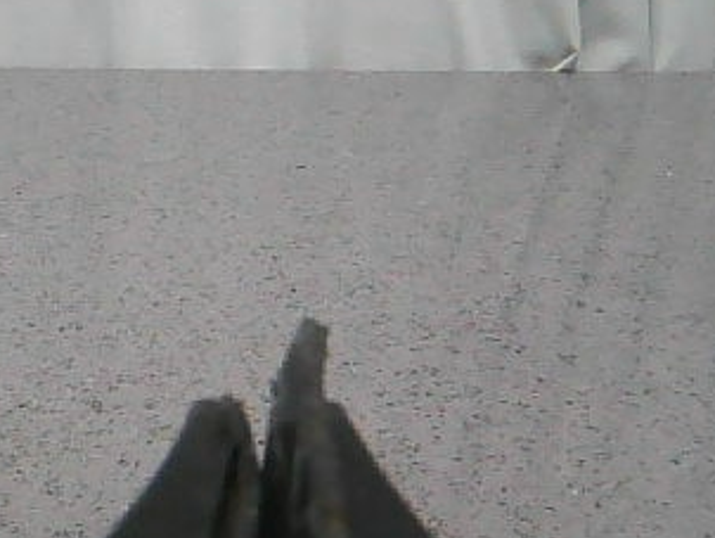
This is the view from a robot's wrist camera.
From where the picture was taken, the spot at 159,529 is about 9.1 cm away.
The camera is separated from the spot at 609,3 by 85.3 cm.
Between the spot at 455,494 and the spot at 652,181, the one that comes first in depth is the spot at 455,494.
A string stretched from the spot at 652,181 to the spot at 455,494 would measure 33.3 cm.
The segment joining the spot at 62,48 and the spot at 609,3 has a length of 39.6 cm.
